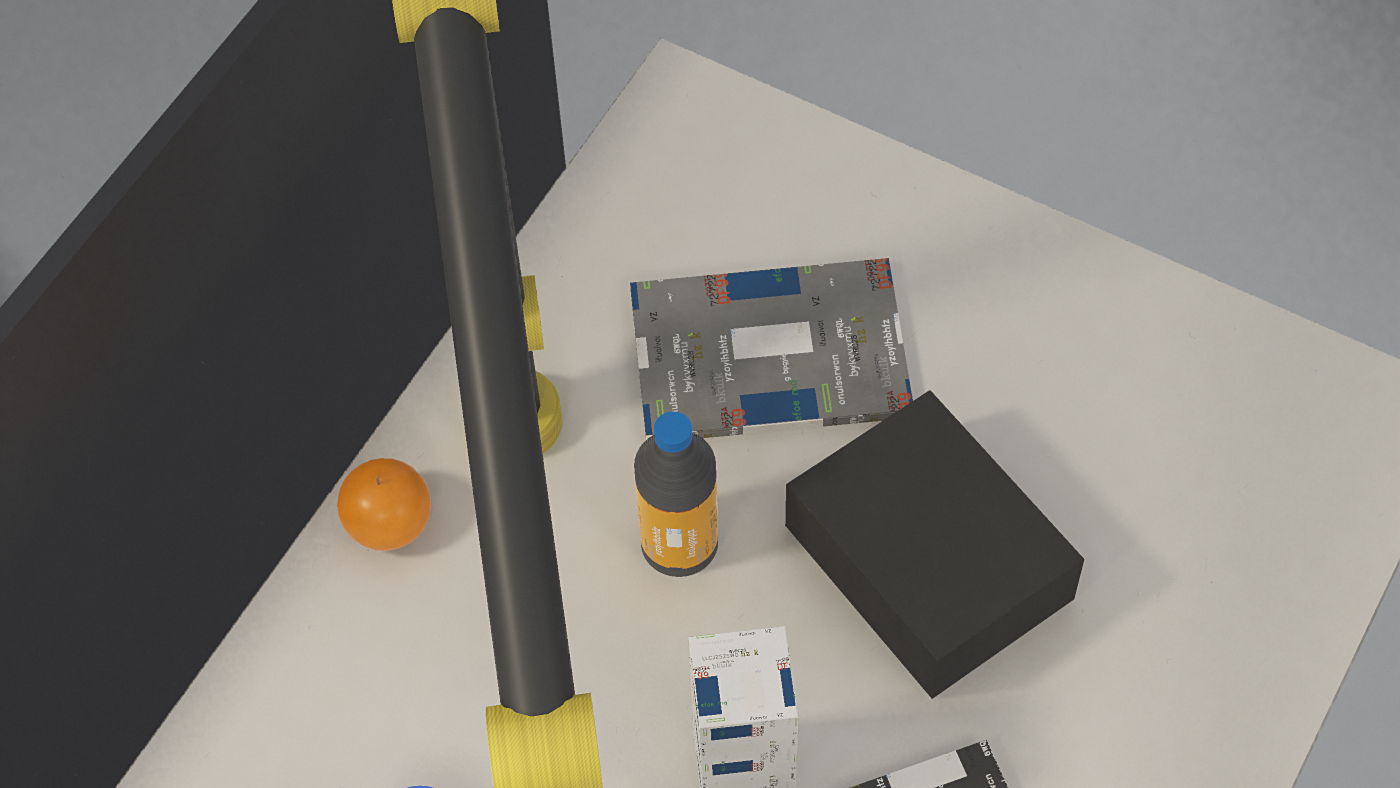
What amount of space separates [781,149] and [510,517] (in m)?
0.832

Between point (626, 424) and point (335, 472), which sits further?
point (335, 472)

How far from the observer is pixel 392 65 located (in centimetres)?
220.0

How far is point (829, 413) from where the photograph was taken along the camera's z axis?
7.028 ft

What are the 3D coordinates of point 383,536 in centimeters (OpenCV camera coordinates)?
(-26.4, 11.9, 204.8)

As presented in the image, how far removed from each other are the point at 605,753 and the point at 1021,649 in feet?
1.163

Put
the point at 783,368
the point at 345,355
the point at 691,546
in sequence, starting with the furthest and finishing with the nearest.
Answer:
the point at 345,355
the point at 783,368
the point at 691,546

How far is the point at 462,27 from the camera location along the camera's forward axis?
1619 mm

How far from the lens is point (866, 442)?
6.740 feet

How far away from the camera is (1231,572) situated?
6.791 ft

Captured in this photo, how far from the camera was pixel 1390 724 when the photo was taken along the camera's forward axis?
3007 millimetres

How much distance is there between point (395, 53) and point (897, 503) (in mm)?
611

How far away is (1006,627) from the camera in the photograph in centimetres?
199.9

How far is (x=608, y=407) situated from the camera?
2165mm

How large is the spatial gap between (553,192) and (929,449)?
1.527 ft

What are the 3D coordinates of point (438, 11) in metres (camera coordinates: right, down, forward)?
(-0.172, -0.252, 1.619)

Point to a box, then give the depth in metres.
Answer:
(932,542), 2.005 metres

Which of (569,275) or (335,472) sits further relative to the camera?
(335,472)
